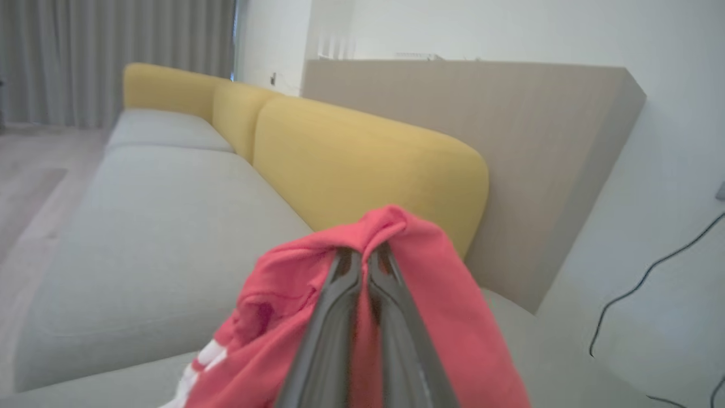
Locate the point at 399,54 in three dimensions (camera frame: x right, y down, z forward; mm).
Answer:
(187, -819, 1388)

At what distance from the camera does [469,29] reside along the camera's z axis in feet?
3.529

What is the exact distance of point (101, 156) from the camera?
1.940m

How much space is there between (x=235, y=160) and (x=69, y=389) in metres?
1.148

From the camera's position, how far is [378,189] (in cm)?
63.6

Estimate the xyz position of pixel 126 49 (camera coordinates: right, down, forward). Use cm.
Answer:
(-224.6, -159.6, 250.8)

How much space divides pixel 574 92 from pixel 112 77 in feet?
11.854

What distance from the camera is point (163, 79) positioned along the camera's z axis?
7.013 ft

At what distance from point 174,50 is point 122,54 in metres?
0.456

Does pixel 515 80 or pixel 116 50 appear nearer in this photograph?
pixel 515 80

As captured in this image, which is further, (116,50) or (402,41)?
(116,50)

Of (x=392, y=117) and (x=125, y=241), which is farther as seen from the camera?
(x=392, y=117)

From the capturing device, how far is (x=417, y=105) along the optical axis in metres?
0.962

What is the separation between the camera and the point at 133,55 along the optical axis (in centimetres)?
256.0

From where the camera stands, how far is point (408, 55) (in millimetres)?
1338

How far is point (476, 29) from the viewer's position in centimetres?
105.3

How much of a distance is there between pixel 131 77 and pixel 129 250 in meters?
2.336

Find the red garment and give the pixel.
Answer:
(435, 283)
